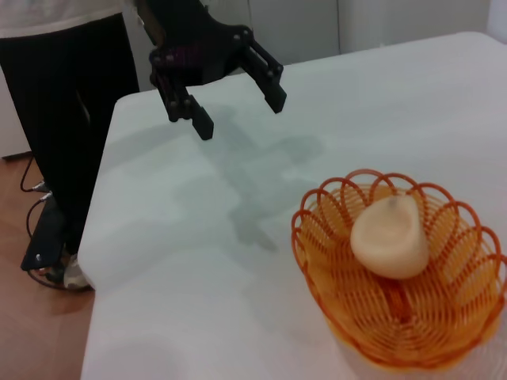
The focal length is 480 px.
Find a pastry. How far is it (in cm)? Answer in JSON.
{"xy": [390, 237], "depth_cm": 35.2}
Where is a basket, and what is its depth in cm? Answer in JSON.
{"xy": [372, 332], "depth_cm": 33.0}
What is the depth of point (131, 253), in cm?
45.9
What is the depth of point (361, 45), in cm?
146.3
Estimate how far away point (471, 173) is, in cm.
50.7
